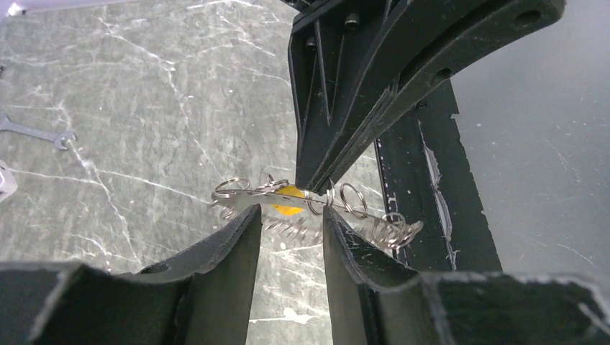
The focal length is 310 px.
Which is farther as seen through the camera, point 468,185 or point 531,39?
point 531,39

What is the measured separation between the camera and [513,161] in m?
0.410

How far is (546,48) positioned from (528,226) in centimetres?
30.4

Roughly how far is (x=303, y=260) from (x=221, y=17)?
0.470 metres

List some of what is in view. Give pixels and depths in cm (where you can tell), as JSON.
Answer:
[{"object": "yellow-headed key", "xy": [291, 191]}, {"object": "spanner", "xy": [39, 134], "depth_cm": 49.6}]

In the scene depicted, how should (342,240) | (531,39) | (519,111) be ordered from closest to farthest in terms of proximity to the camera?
(342,240) < (519,111) < (531,39)

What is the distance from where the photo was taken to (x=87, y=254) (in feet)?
1.342

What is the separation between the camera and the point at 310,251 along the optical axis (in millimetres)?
387

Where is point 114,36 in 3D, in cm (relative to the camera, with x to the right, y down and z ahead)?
(-35.8, -26.1, 58.1)

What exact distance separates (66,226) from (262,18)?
462 millimetres

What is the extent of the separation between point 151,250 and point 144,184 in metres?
0.099

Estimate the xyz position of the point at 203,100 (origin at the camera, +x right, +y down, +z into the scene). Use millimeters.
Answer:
(-161, -118, 499)

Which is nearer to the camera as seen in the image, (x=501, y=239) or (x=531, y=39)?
(x=501, y=239)

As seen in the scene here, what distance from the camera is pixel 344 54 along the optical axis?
13.9 cm

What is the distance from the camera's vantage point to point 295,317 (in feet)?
1.171

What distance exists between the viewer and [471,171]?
1.341 ft

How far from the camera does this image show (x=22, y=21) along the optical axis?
0.621 meters

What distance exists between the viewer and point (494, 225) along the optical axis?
378 millimetres
